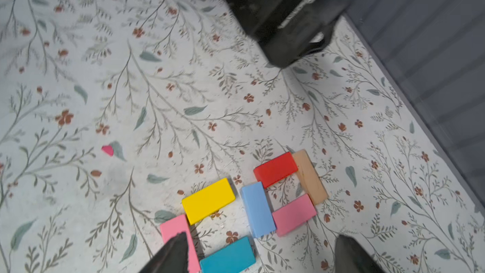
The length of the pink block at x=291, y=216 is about 0.060 m.
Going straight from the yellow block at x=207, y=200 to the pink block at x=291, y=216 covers 0.113 m.
